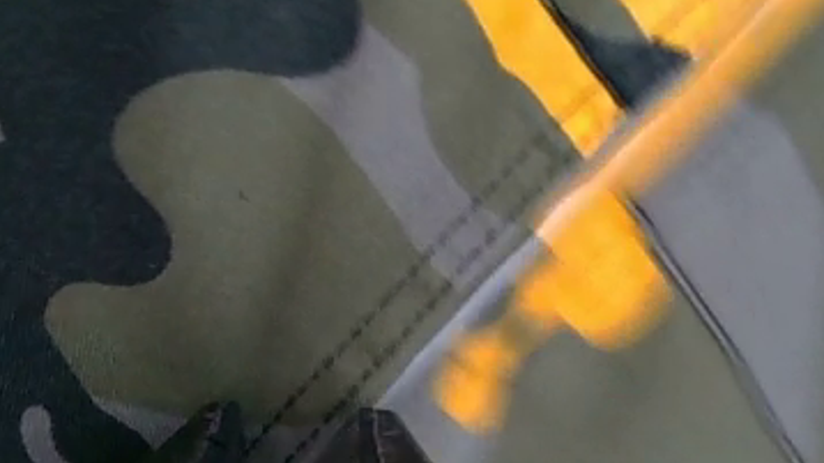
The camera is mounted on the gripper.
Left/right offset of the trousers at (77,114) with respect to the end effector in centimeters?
Left by 3 cm.

